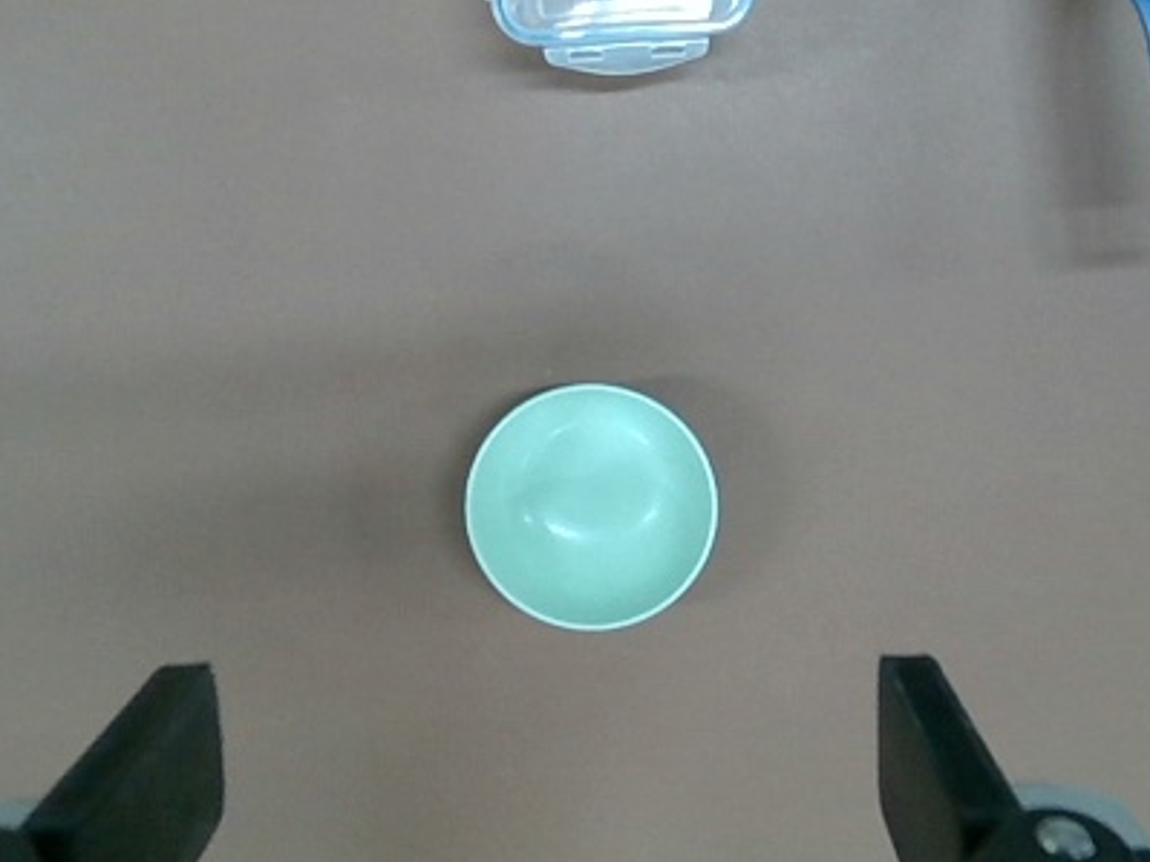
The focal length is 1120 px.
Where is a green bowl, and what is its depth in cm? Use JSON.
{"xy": [595, 491], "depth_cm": 63.6}
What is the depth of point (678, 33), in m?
0.551
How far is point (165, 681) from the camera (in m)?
0.141
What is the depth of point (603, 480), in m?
0.635
